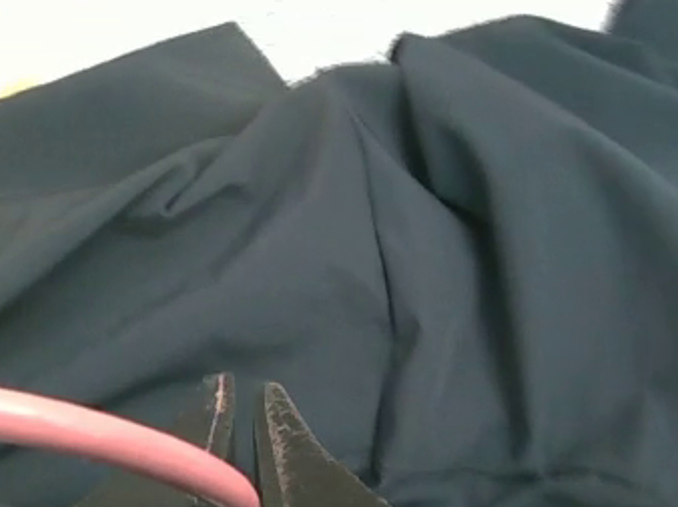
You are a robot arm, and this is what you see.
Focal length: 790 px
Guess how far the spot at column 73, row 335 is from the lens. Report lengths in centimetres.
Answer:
Roughly 24.6cm.
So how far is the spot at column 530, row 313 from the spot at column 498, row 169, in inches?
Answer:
Close to 1.9in.
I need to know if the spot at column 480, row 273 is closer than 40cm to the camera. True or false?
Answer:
true
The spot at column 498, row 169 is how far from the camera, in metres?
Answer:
Close to 0.265m.
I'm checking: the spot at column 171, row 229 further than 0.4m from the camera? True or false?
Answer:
false
